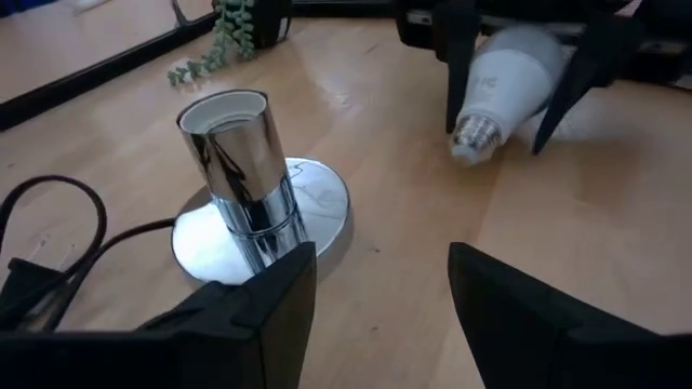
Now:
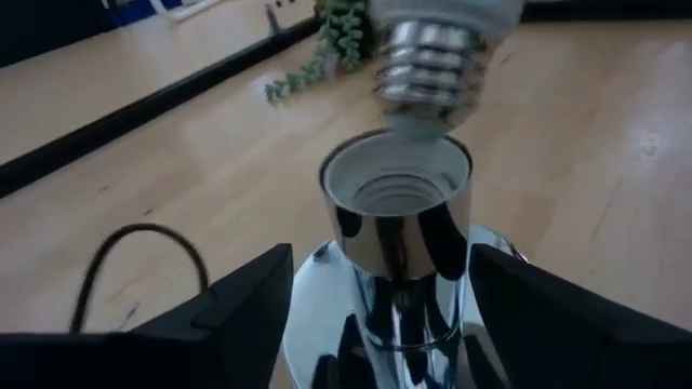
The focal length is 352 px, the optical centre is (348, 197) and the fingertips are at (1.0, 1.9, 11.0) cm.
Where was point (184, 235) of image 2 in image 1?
[91, 187]
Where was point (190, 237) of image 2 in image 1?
[97, 190]
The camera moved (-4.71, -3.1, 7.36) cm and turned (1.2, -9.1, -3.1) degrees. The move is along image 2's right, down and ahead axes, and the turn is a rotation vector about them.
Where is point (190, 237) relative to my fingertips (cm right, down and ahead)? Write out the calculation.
Match in image 1: (97, 190)
Lens distortion: small
With the camera's turn undone = (97, 190) rotated by (-1.2, 9.1, 3.1) degrees = (174, 187)
Parallax in y = 187 - 237 = -50 px
Pixels from centre = 187 - 197 = -10 px
Depth = (focal length · move down - pixels from centre · move ahead) / parallax = (352 · (-3.1) - (-10) · 7.36) / (-50) = (-1091.2 - (-73.6)) / (-50) = -1017.6 / (-50) = 20.4 cm
Right of the camera = (x - centre x) · depth / focal length = (190 - 348) · 20.4 / 352 = -9.2 cm
Down from the camera = (y - centre y) · depth / focal length = (237 - 197) · 20.4 / 352 = 2.3 cm
From the fingertips = (right, down, depth) - fingertips = (-9.2, 2.3, 20.4) - (1.0, 1.9, 11.0) = (-10.2, 0.4, 9.4) cm
Between the fingers? no
